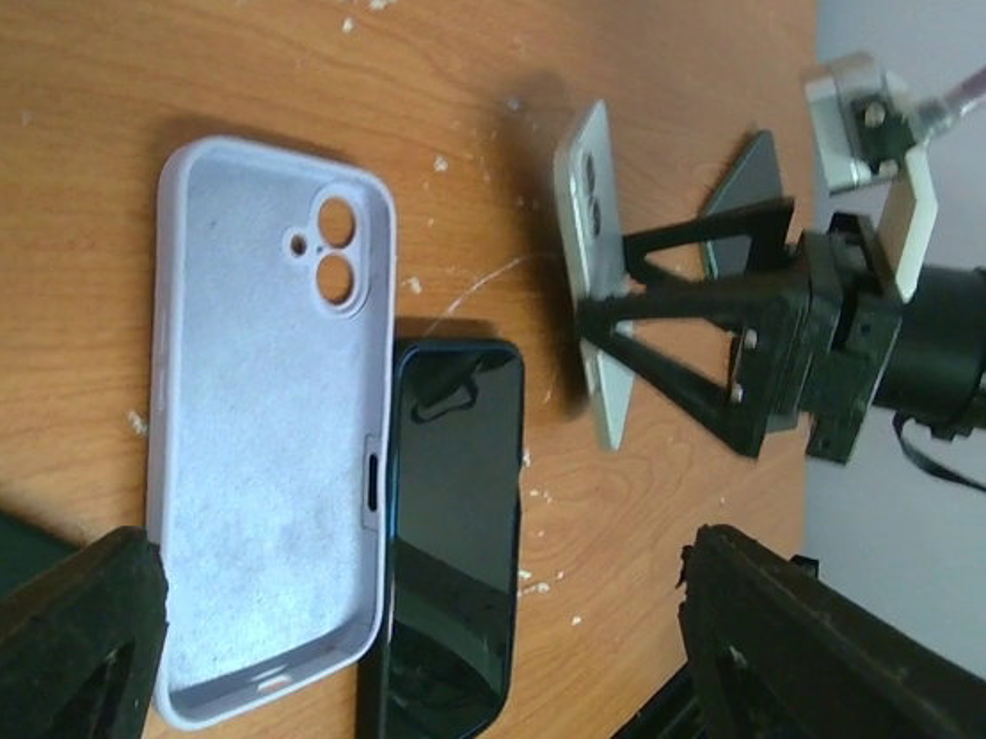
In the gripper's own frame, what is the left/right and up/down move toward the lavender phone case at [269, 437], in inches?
left 1.7, down 1.7
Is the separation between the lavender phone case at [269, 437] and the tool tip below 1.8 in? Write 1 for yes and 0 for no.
0
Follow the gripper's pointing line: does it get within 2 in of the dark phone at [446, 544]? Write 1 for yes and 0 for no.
0
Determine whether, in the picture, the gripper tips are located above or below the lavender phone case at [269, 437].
below
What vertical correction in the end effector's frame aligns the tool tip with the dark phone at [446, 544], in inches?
down 4.2
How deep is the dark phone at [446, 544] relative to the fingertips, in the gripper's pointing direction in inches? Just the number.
4.7
